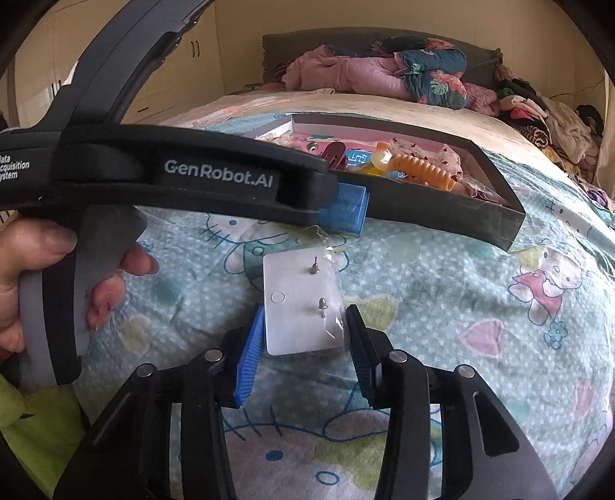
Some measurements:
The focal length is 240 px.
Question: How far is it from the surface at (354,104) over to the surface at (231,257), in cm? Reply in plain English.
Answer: The real-world distance between the surface at (354,104) and the surface at (231,257) is approximately 72.1cm.

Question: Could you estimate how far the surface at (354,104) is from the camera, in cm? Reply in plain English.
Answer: The surface at (354,104) sits 64.9cm from the camera.

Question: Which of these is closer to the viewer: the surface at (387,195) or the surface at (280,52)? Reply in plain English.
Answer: Checking the surface at (387,195) against the surface at (280,52), the one with less depth is the surface at (387,195).

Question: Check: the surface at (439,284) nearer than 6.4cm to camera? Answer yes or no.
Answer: No

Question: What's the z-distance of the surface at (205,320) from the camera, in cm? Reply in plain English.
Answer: The surface at (205,320) is at a depth of 12.3cm.

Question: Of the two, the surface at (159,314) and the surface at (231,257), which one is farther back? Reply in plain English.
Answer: Between the surface at (159,314) and the surface at (231,257), the object deeper in the scene is the surface at (231,257).

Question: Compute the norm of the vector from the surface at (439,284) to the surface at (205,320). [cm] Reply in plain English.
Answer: The segment joining the surface at (439,284) and the surface at (205,320) has a length of 14.0cm.

